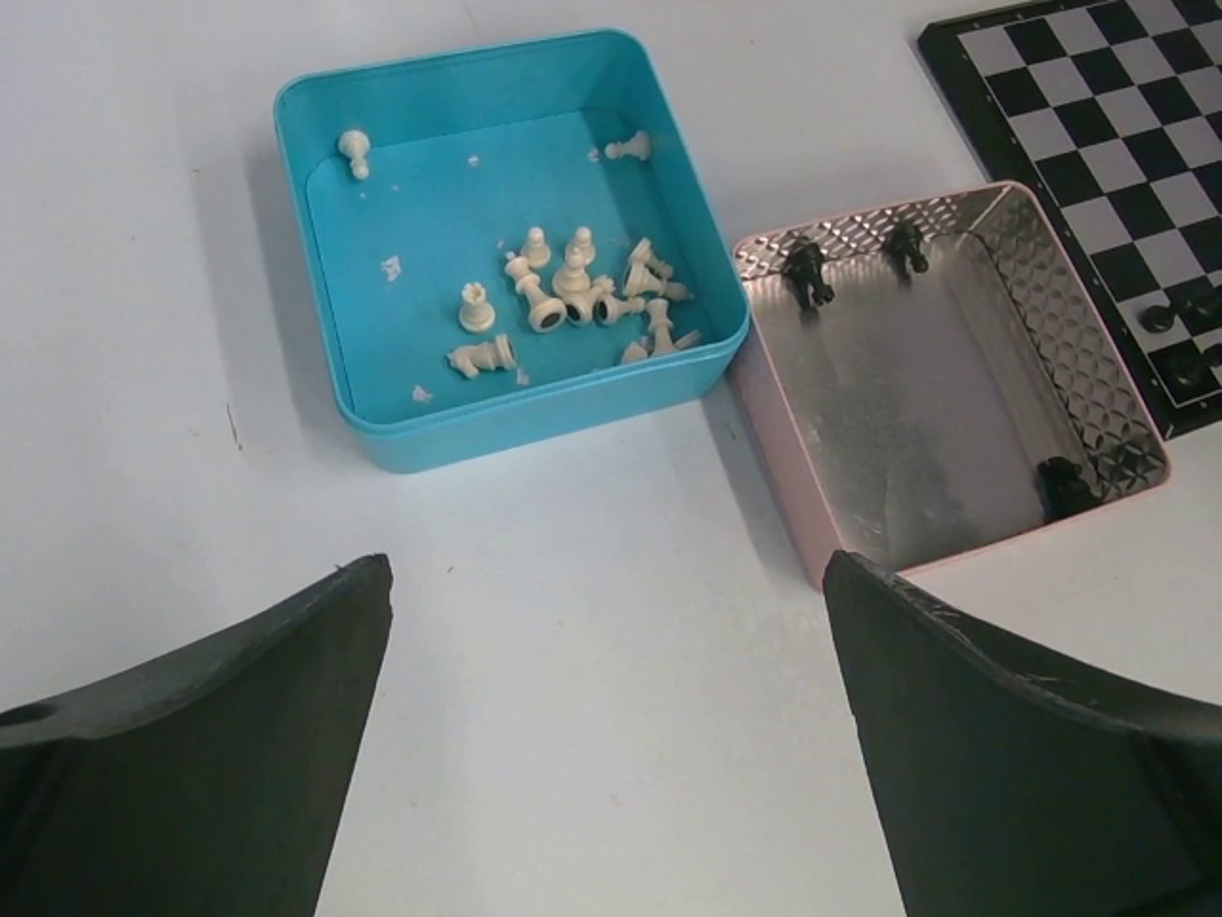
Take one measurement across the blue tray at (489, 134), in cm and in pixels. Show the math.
Actual span ≈ 19.4 cm
Edges: (474, 51), (559, 431)
Apparent span = √((559 − 474)² + (431 − 51)²) = 389 px
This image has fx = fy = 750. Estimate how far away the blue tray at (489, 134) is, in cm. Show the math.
Depth = focal length × actual span ÷ apparent span = 750 × 19.4 ÷ 389 = 37.4 cm
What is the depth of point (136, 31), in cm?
40.4
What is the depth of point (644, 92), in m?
0.382
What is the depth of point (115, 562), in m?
0.324
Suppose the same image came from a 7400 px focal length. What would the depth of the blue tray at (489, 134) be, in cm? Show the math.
Depth = focal length × actual span ÷ apparent span = 7400 × 19.4 ÷ 389 = 369.0 cm
